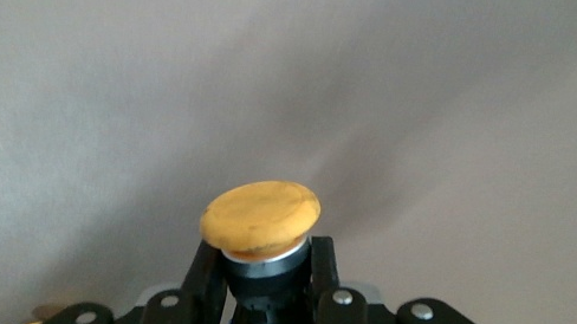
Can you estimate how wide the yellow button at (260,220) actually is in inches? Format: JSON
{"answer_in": 1.5}

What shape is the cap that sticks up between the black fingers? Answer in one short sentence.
It is round, like a flattened dome.

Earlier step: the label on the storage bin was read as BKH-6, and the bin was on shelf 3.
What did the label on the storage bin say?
It said BKH-6.

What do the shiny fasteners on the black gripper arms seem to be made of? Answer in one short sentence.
They seem to be made of metal.

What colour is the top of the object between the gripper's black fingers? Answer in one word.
Yellow

